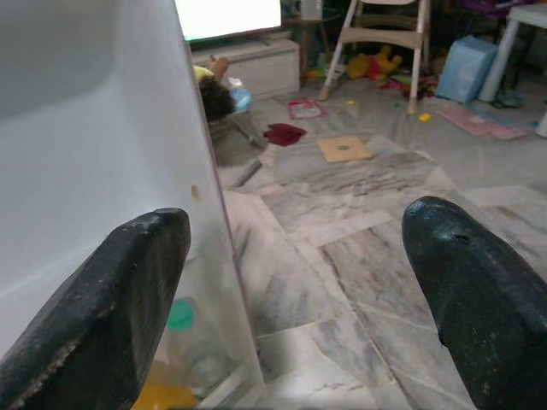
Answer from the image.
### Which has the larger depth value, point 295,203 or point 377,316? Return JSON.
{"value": "point 295,203"}

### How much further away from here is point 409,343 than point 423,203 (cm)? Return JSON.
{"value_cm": 76.8}

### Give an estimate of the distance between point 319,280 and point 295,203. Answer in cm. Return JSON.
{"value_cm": 36.5}

